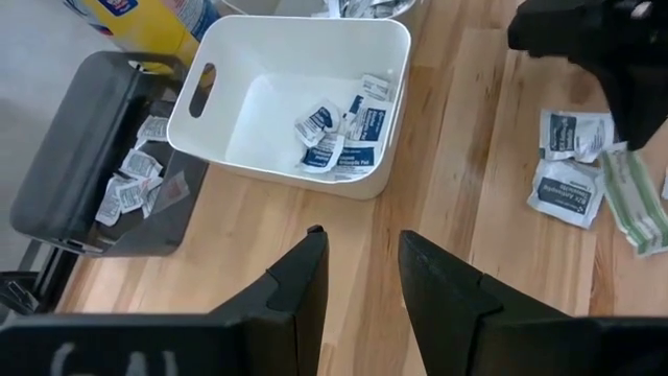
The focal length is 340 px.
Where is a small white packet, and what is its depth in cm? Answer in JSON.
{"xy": [567, 194], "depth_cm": 26.9}
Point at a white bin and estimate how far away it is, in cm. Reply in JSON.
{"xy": [288, 61], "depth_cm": 35.2}
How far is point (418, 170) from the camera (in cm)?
31.0
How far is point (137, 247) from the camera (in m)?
0.30
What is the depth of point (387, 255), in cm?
29.5
